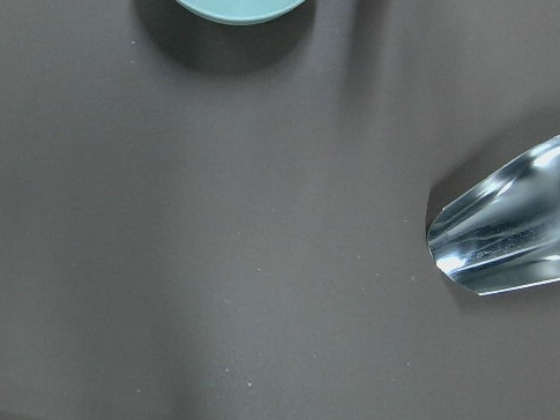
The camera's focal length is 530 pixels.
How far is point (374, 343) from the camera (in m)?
0.395
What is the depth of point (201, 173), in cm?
39.0
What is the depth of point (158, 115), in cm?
38.9
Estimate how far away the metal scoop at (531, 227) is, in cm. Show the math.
True size ~ 9.3 cm
Opposite edges: (517, 157), (543, 283)
Size in the image = sqrt((543 - 517)**2 + (283 - 157)**2) = 129 px
Distance = focal length * true size / size in the image = 530 * 9.3 / 129 = 38.2 cm
